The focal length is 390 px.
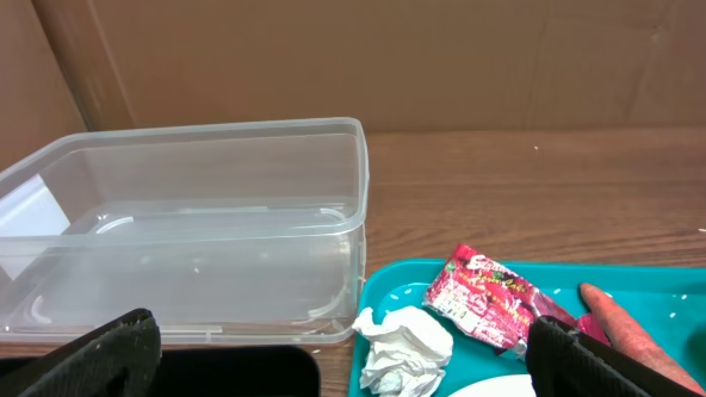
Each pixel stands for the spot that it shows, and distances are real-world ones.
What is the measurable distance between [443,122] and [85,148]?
0.48 metres

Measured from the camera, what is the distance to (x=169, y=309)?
0.942ft

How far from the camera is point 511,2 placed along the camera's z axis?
511mm

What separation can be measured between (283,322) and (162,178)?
235 millimetres

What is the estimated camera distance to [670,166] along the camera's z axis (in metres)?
0.48

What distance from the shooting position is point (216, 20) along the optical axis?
22.17 inches

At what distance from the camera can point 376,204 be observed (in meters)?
0.45

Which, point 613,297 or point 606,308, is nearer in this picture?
point 606,308

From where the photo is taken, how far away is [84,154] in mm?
401

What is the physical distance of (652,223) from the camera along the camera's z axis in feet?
1.28

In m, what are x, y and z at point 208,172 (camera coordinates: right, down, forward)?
(-0.157, -0.028, 0.415)

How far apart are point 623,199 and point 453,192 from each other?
0.18m

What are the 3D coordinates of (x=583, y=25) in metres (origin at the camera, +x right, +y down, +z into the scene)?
(0.309, -0.232, 0.518)

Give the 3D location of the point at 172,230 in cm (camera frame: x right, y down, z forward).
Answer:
(-19.7, 3.5, 41.7)

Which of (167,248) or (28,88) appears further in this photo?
(28,88)

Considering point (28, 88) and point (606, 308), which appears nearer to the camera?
point (606, 308)

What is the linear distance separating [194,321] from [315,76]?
1.355 ft

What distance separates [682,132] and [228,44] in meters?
0.68

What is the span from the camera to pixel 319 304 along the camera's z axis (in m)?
0.28

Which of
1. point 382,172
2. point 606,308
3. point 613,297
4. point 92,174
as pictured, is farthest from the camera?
point 382,172

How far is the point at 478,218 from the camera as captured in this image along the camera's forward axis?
0.41 meters

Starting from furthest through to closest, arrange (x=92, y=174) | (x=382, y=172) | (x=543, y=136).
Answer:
(x=543, y=136), (x=382, y=172), (x=92, y=174)
